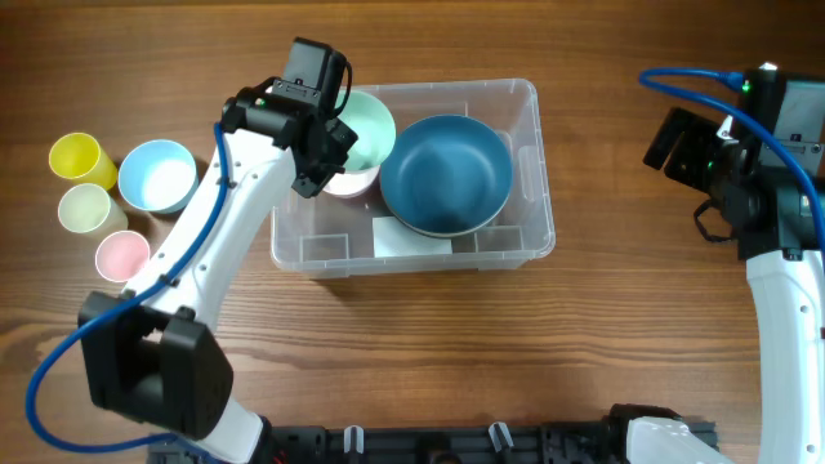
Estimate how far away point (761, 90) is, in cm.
47.8
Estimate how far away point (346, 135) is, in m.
0.712
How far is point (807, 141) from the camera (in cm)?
46.3
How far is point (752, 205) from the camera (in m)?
0.437
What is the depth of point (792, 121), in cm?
45.9
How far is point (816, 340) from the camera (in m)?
0.404
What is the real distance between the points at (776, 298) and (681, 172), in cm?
21.1
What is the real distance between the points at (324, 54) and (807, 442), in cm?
51.4
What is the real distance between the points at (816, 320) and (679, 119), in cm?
27.0
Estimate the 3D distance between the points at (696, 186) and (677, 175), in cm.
2.2
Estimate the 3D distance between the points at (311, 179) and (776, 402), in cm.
51.7
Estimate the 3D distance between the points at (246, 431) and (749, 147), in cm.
57.3
